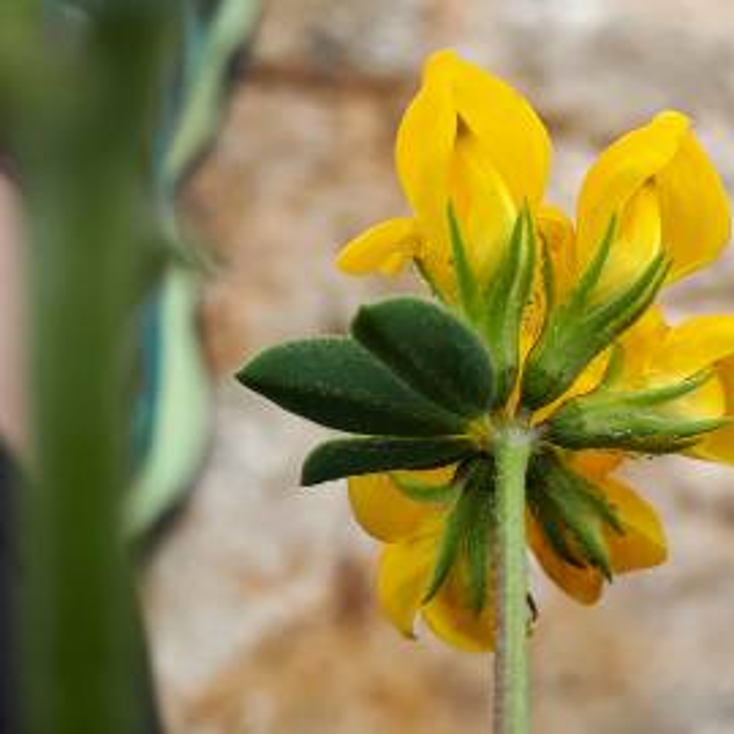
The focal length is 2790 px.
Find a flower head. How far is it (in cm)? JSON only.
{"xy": [523, 352], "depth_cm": 11.7}
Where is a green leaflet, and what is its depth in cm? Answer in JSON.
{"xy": [343, 390], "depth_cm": 10.4}
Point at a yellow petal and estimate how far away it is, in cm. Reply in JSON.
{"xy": [468, 161], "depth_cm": 11.2}
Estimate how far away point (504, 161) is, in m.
0.114
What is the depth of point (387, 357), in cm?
10.4
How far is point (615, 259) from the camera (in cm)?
11.6
